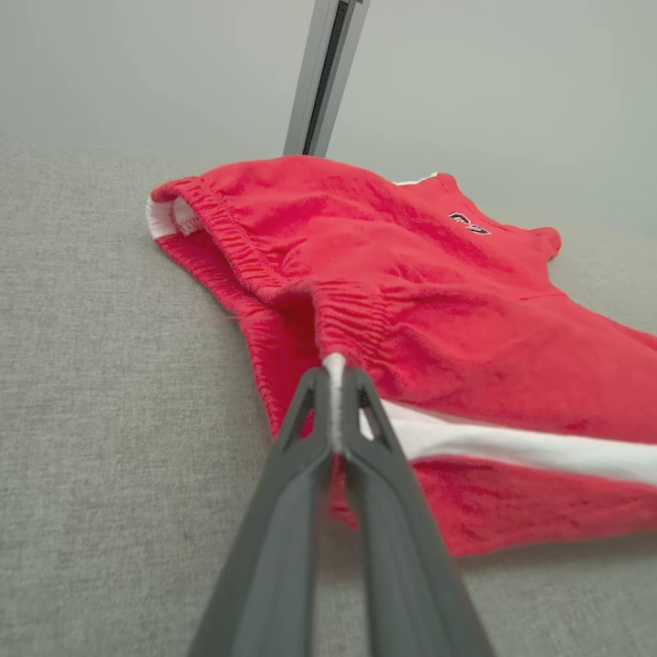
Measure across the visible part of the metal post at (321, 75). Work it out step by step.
Real size ≈ 6.5 cm
Opposite edges: (300, 70), (345, 81)
Size in pixels = √((345 - 300)² + (81 - 70)²) = 46 px
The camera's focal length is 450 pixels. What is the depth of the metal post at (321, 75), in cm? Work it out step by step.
Distance from the camera = focal length · real size / size in pixels = 450 · 6.5 / 46 = 63.6 cm
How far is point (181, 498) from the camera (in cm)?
13.9
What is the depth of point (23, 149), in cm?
27.7
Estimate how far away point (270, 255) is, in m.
0.208
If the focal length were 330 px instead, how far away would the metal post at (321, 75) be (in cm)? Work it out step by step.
Distance from the camera = focal length · real size / size in pixels = 330 · 6.5 / 46 = 46.6 cm
